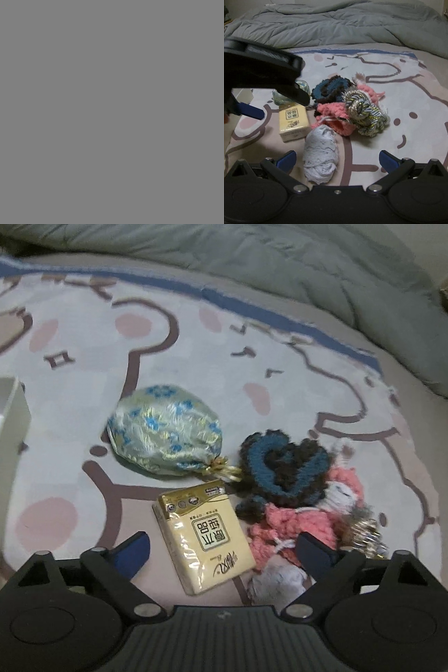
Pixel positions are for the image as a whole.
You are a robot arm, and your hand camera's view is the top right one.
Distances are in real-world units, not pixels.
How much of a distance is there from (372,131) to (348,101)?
0.169ft

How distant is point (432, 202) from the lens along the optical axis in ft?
0.110

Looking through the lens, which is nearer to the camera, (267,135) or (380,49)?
(267,135)

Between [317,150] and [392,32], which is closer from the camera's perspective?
[317,150]

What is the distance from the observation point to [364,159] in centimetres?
18.0

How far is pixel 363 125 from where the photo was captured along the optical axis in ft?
0.590

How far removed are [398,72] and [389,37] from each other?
341 millimetres

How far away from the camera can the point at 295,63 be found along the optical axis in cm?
10.3

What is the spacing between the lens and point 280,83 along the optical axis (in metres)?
0.115

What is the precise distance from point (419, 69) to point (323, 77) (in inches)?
12.27

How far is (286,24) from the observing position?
550 mm

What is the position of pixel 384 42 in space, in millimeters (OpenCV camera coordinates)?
(246, -364, 557)

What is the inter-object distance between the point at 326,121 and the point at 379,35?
568mm

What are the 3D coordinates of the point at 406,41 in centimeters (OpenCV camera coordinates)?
(36.9, -37.9, 52.9)

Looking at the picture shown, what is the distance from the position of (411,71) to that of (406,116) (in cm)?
19.8

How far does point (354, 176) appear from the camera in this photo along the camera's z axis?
161mm

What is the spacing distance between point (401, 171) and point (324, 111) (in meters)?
0.161

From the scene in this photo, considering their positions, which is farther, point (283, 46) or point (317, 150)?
point (283, 46)

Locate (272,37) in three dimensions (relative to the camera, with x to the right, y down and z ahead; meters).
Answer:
(-0.336, -0.401, 0.540)

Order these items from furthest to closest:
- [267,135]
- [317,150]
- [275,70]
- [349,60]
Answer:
[349,60], [267,135], [317,150], [275,70]

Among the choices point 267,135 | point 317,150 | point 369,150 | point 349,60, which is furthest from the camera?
point 349,60

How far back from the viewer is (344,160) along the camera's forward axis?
18.0cm

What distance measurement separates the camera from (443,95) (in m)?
0.252
